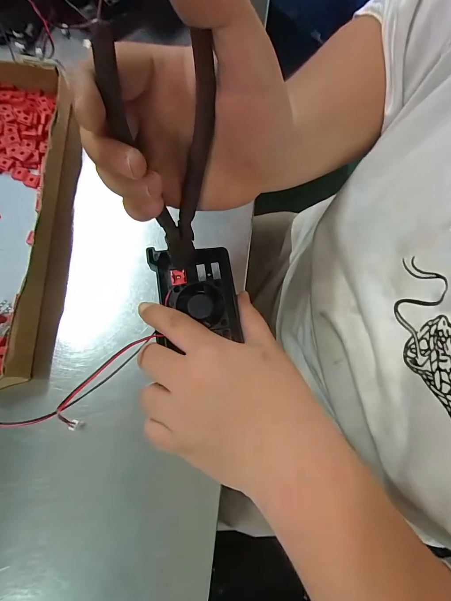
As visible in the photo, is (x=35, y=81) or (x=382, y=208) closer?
(x=382, y=208)

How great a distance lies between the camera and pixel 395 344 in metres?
0.229

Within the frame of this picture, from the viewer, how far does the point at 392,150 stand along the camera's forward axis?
232 millimetres

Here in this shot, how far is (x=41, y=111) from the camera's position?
0.314 m

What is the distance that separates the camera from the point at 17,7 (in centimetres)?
35.8

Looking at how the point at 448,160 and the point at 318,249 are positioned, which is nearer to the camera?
the point at 448,160

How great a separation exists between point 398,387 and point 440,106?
191mm

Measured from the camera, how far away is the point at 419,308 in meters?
0.214

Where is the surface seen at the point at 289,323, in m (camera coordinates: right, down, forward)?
(0.073, 0.026, 0.344)

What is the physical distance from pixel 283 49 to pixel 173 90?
105.0 cm

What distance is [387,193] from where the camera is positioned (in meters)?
0.229

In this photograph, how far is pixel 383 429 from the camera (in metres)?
0.226

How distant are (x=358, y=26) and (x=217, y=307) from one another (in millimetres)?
278

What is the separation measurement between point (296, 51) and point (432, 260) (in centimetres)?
107.8

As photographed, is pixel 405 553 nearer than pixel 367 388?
Yes

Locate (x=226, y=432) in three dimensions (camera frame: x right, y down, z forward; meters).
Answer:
(0.001, 0.075, 0.172)

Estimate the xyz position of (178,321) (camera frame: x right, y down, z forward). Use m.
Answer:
(-0.033, 0.014, 0.214)

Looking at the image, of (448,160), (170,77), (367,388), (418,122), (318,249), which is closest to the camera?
(170,77)

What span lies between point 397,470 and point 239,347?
0.137 metres

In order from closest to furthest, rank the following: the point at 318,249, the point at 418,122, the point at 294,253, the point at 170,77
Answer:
the point at 170,77, the point at 418,122, the point at 318,249, the point at 294,253

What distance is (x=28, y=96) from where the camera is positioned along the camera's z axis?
1.048ft

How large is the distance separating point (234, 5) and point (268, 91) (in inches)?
1.46

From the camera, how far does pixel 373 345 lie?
0.246 metres
